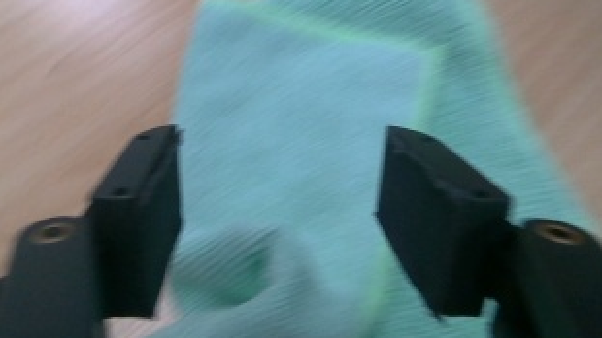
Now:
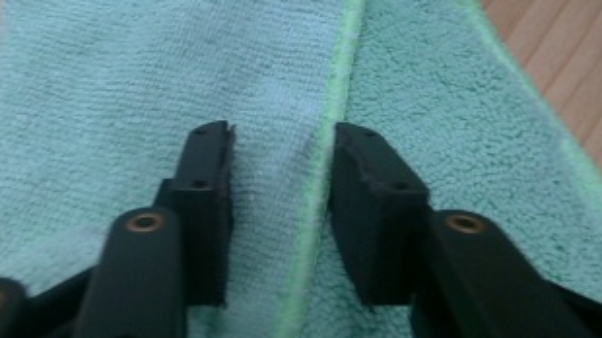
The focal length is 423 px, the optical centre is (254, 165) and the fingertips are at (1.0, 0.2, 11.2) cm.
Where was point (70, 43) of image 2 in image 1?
[226, 104]
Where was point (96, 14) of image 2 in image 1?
[244, 86]
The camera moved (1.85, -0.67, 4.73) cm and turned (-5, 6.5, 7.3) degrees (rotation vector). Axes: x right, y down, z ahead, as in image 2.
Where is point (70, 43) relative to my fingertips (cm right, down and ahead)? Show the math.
Same point in image 1: (226, 104)
Lens distortion: small
With the camera's turn undone = (226, 104) rotated by (5, -6.5, -7.3) degrees = (166, 72)
Parallax in x = 166 - 70 = 96 px
Pixels from centre = 166 - 254 = -88 px
Depth = (focal length * move right - pixels from centre * move ahead) / parallax = (423 * 1.85 - (-88) * 4.73) / 96 = (782.55 - (-416.24)) / 96 = 1198.79 / 96 = 12.5 cm
Right of the camera = (x - centre x) * depth / focal length = (70 - 254) * 12.5 / 423 = -5.4 cm
Down from the camera = (y - centre y) * depth / focal length = (43 - 165) * 12.5 / 423 = -3.6 cm
Offset = (right, down, depth) - fingertips = (-5.4, -3.6, 12.5) - (1.0, 0.2, 11.2) = (-6.4, -3.8, 1.3) cm
Between the fingers? no
